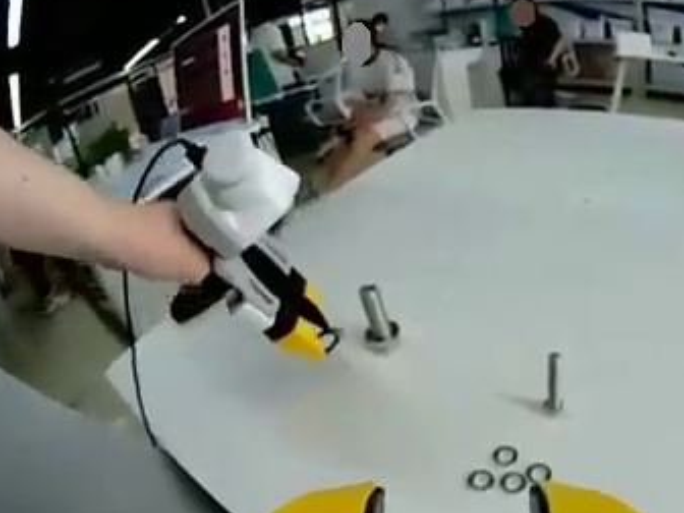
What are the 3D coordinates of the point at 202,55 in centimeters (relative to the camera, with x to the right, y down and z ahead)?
(-31.3, -42.0, 81.0)

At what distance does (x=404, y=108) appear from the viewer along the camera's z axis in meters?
2.496

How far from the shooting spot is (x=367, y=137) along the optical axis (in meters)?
2.432

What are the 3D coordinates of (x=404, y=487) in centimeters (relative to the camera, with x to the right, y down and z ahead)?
(3.9, 16.7, 27.9)

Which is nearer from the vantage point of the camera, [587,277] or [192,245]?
[192,245]

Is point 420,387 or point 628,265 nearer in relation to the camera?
point 420,387

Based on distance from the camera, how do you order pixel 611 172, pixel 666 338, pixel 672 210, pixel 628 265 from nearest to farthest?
pixel 666 338
pixel 628 265
pixel 672 210
pixel 611 172

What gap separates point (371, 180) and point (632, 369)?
662 millimetres

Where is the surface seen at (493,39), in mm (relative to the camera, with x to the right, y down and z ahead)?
(1461, -2334, 3937)

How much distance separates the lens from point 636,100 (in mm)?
3779

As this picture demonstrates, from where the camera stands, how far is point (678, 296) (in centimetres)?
34.0

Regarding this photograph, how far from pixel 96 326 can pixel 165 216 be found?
2.613 meters

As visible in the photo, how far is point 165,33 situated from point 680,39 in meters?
6.291

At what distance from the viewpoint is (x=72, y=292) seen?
3.130 metres

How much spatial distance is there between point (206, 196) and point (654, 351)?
38.8 centimetres

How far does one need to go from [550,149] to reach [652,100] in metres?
4.452

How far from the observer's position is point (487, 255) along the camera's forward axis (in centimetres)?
50.9

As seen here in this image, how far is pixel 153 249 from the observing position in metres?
0.305

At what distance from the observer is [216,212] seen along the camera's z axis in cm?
29.6

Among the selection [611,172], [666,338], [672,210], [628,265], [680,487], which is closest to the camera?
[680,487]

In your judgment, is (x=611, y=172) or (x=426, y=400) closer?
(x=426, y=400)

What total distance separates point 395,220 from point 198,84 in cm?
55.0

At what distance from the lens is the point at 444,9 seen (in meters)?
5.105
